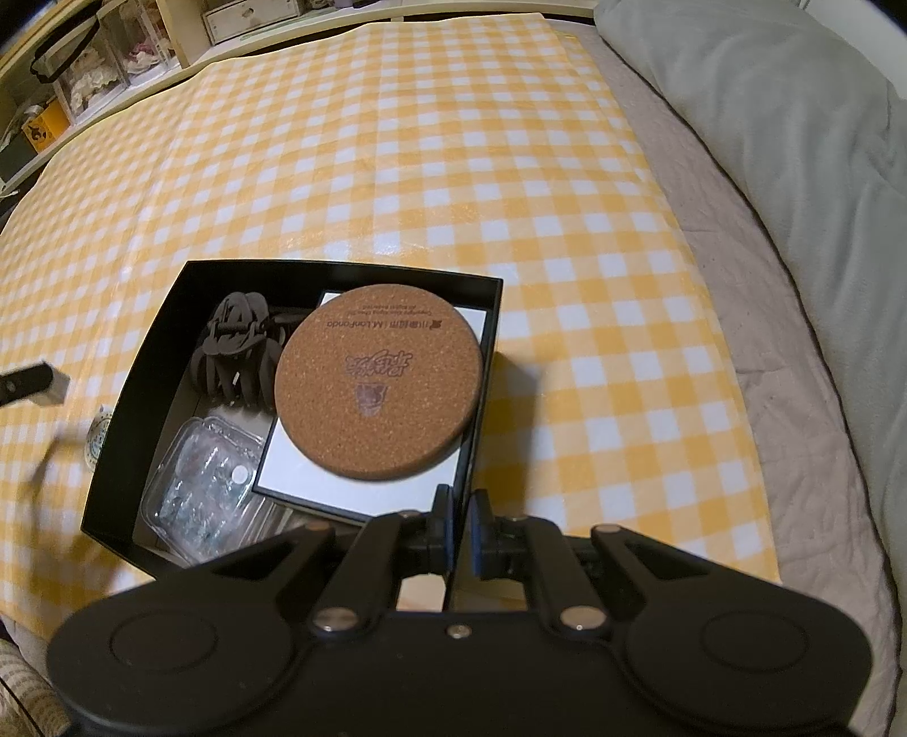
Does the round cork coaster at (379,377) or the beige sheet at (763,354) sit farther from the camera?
The beige sheet.
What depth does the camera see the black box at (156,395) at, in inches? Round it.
8 inches.
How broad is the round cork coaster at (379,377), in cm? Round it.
10 centimetres.
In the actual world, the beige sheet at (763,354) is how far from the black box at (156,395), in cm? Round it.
40 centimetres.
